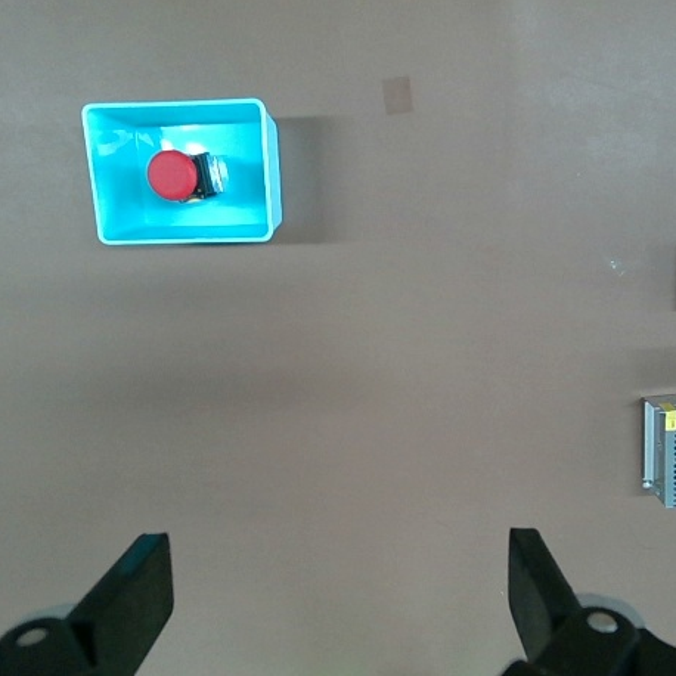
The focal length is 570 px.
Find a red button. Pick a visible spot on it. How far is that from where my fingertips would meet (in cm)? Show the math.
Where the fingertips would meet: pixel (343, 544), depth ≈ 16.4 cm
Red button: pixel (173, 174), depth ≈ 43.8 cm
Forward = object depth − fingertip depth = 43.8 − 16.4 = 27.4 cm
Right of the fingertips ≈ -14.8 cm
Down from the fingertips ≈ -18.0 cm
Distance = √(forward² + right² + down²) = √(27.4² + (-14.8)² + (-18.0)²) = 36.0 cm
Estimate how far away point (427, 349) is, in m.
0.544
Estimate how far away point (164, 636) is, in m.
0.634
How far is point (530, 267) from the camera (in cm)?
52.2
